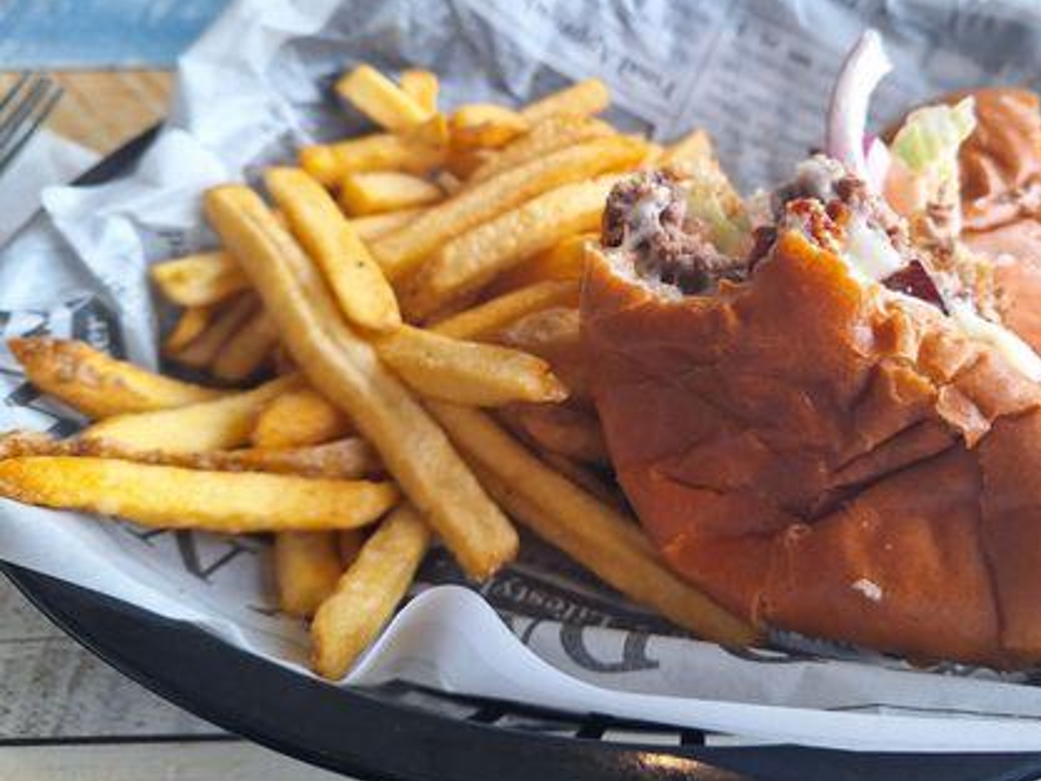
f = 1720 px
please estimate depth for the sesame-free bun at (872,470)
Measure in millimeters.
272 mm.
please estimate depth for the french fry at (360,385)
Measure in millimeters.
299 mm.
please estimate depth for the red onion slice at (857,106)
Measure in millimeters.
314 mm.
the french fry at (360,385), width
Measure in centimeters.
1.1 cm or so.
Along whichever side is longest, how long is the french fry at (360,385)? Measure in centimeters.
Approximately 8.3 cm.
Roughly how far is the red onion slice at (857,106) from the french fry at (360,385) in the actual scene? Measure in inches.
Straight line: 4.0 in.
